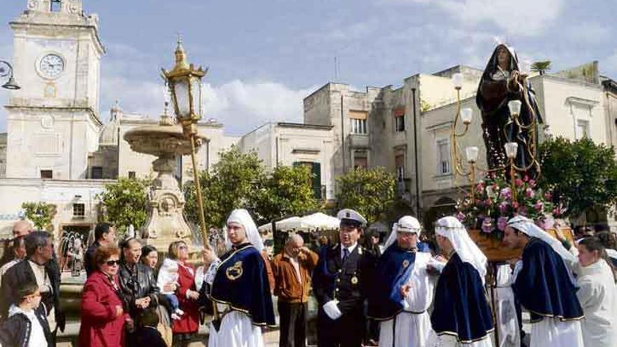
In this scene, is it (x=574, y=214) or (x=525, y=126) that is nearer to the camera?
(x=525, y=126)

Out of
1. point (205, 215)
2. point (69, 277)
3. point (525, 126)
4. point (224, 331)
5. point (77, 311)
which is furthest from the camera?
point (205, 215)

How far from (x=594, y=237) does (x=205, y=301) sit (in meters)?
4.75

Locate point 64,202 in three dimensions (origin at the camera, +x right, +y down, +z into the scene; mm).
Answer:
(-15635, 1890, 37312)

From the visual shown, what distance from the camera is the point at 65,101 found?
43.2m

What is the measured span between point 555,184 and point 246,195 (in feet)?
51.8

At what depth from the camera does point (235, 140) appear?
4556 cm

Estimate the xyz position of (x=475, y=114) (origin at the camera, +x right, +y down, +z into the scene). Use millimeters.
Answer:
(9379, -3317, 32750)

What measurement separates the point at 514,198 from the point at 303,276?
325 cm

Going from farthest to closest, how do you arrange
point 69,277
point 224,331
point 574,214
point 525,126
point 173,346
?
point 574,214
point 69,277
point 525,126
point 173,346
point 224,331

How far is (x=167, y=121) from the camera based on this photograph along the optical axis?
12.0 m

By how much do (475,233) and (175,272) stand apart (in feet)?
14.4

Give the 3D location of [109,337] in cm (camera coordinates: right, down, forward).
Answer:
(-176, 145, 516)

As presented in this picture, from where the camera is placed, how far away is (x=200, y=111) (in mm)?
7086

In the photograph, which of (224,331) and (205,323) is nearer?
(224,331)

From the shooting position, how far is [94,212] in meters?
37.5

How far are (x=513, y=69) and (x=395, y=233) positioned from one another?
5286mm

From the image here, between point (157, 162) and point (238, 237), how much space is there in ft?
24.0

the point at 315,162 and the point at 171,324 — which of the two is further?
the point at 315,162

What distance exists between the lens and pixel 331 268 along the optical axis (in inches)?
261

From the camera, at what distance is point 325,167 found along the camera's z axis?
39.0 m

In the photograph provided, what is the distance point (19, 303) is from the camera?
16.1 ft

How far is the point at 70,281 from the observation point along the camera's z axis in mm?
11602
